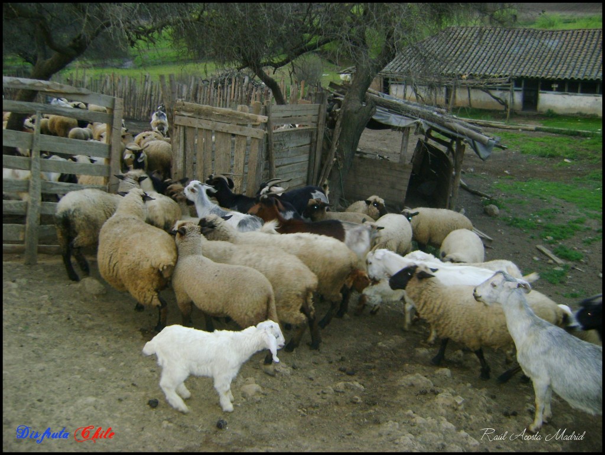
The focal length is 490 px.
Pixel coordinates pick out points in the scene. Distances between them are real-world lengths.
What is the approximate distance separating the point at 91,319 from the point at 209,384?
67.9 inches

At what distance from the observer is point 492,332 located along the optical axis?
5375 mm

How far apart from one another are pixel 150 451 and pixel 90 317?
94.4 inches

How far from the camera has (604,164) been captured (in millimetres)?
7180

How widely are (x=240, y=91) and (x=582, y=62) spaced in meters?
23.8

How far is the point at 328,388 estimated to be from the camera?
16.3ft

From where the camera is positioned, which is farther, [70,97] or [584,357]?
[70,97]

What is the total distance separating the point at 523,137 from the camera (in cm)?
2202

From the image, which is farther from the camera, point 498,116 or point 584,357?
point 498,116

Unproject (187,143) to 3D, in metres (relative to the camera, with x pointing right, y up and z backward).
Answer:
(-1.97, 1.44, -8.37)

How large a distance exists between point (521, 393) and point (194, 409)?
3493mm

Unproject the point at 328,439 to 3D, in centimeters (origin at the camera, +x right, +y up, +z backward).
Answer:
(22, -178, -410)

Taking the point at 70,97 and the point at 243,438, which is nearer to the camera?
the point at 243,438

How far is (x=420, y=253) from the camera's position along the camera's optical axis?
7125 millimetres

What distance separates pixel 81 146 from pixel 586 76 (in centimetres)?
2956

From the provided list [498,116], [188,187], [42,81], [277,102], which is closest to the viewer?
[42,81]

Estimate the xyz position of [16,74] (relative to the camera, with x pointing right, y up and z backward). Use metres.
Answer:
(-12.09, 6.49, -20.70)

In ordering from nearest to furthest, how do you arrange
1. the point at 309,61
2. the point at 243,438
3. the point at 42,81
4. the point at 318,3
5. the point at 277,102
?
the point at 243,438 → the point at 42,81 → the point at 318,3 → the point at 277,102 → the point at 309,61

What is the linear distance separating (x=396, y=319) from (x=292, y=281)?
7.40ft

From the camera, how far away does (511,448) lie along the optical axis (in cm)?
433

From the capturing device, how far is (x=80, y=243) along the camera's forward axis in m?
6.30

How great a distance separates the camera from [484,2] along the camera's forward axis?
10.3m

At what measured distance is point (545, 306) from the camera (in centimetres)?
574
